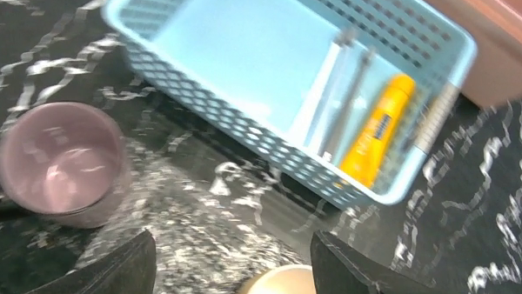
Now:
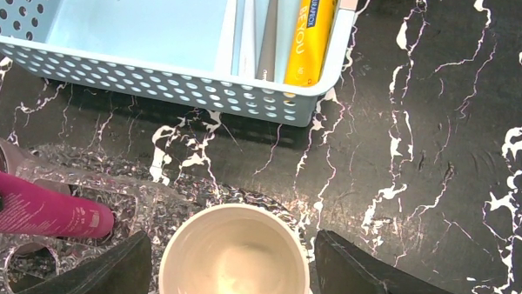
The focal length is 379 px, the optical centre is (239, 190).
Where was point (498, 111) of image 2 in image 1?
[474, 252]
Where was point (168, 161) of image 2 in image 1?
[225, 193]
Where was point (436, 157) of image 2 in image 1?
[425, 269]
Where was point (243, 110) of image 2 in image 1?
[304, 179]
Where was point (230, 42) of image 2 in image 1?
[307, 118]
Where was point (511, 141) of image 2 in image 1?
[476, 277]
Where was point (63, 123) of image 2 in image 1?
[141, 122]
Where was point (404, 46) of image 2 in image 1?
[428, 177]
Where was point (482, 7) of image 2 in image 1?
[486, 172]
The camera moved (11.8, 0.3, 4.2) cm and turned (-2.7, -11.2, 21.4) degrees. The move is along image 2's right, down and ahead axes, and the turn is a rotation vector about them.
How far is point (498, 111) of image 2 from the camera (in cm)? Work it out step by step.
Match in image 1: (474, 252)
Lens distortion: small
Corrected for the turn = (474, 252) rotated by (2.7, 11.2, -21.4) degrees = (595, 123)
Parallax in x = 595 − 498 = 97 px
Pixels from centre = 595 − 239 = 356 px
Depth = (focal length × move right − pixels from centre × move ahead) ÷ parallax = (379 × 11.8 − 356 × 4.2) ÷ 97 = (4472.2 − 1495.2) ÷ 97 = 2977 ÷ 97 = 30.7 cm
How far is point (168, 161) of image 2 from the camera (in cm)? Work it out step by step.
Match in image 1: (225, 193)
Lens distortion: small
Corrected for the turn = (225, 193) rotated by (2.7, 11.2, -21.4) degrees = (297, 167)
Parallax in x = 297 − 168 = 129 px
Pixels from centre = 297 − 239 = 58 px
Depth = (focal length × move right − pixels from centre × move ahead) ÷ parallax = (379 × 11.8 − 58 × 4.2) ÷ 129 = (4472.2 − 243.6) ÷ 129 = 4228.6 ÷ 129 = 32.8 cm
